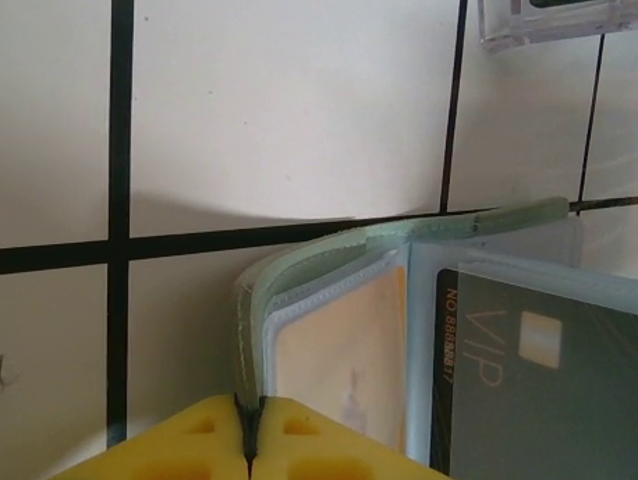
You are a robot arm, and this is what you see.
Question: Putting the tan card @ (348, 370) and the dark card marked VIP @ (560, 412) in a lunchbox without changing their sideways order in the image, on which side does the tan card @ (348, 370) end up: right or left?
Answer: Left

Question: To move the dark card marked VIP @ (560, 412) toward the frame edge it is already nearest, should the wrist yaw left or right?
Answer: Left

